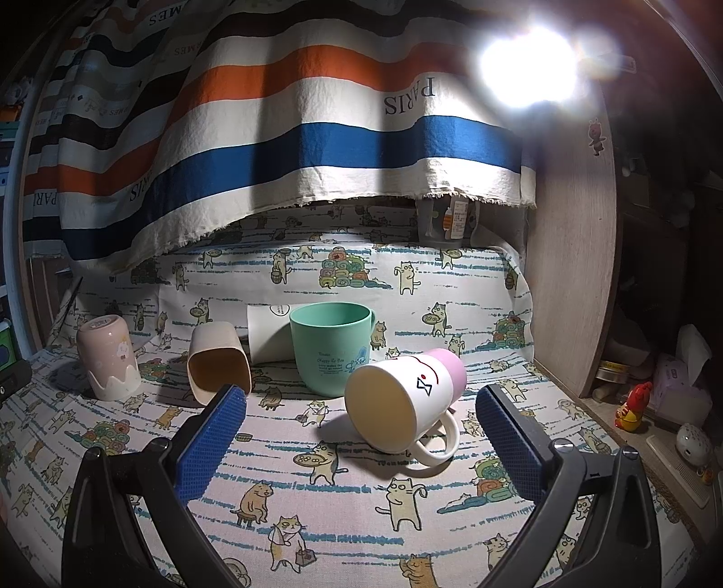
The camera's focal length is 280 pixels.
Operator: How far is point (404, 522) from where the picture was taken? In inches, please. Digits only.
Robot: 5.8
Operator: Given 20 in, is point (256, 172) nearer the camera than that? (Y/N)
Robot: Y.
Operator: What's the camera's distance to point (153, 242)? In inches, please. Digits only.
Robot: 12.1
